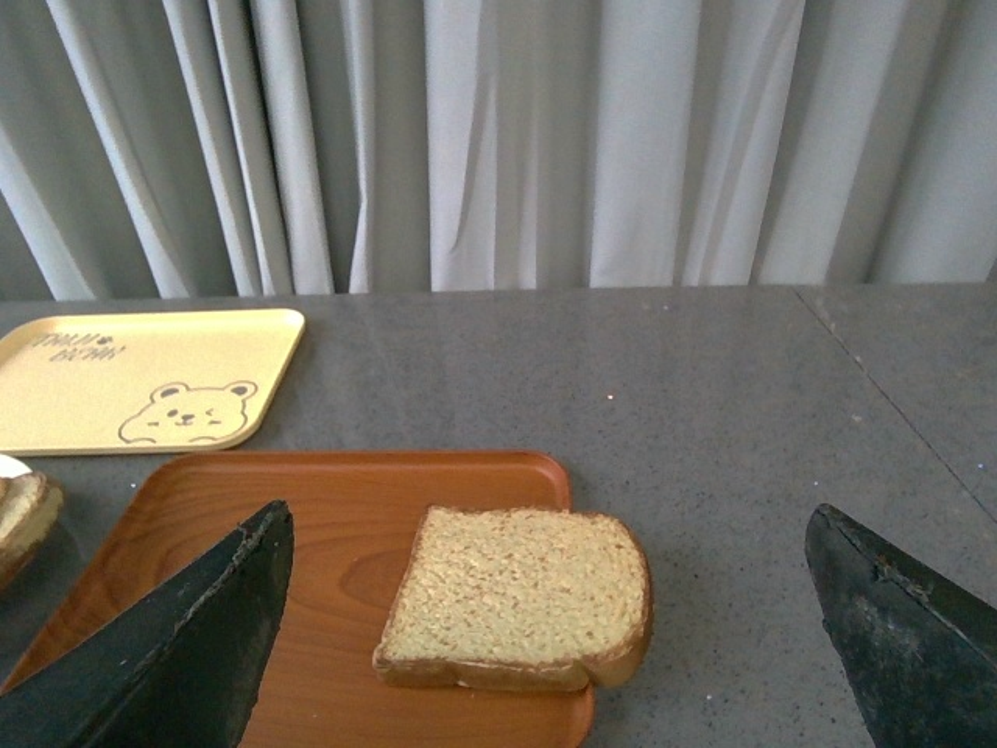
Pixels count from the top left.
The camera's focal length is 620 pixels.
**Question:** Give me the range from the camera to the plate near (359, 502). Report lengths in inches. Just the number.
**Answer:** 17.2

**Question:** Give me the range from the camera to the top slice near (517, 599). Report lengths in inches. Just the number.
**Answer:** 13.4

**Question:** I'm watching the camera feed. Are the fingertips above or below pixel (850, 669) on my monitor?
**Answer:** above

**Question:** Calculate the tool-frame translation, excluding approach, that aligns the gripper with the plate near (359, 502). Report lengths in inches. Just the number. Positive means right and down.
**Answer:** -4.2, 8.8

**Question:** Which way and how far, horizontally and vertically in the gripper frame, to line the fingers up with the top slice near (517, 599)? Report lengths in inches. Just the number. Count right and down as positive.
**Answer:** 0.1, 8.1

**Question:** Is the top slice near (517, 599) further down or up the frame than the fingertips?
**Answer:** down

